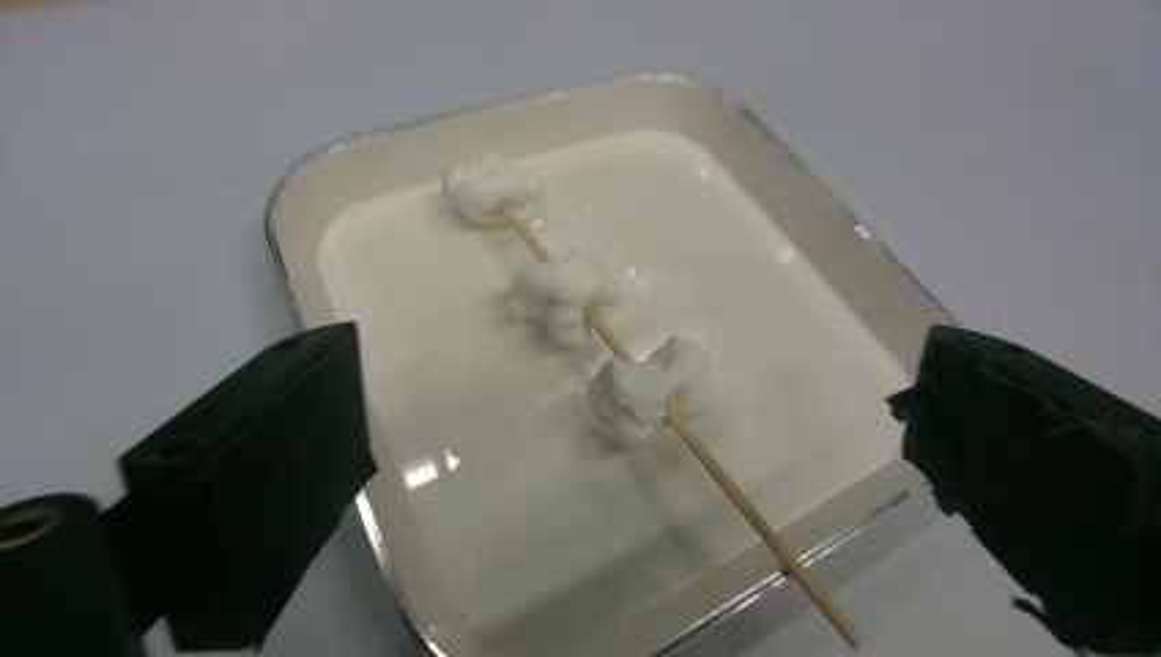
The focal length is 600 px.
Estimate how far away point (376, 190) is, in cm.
17.5
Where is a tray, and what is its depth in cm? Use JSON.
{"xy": [565, 546], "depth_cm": 12.9}
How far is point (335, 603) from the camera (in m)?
0.120
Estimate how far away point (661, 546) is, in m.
0.132
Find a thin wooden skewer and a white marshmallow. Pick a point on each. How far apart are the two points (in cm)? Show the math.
Thin wooden skewer: pixel (510, 212), depth ≈ 17.0 cm
White marshmallow: pixel (486, 184), depth ≈ 16.8 cm
Gap in the image plane ≈ 1.0 cm
Depth gap = 17.0 - 16.8 = 0.2 cm
Straight-line distance = √(gap in the image plane² + depth gap²) = √(1.0² + 0.2²) = 1.0 cm
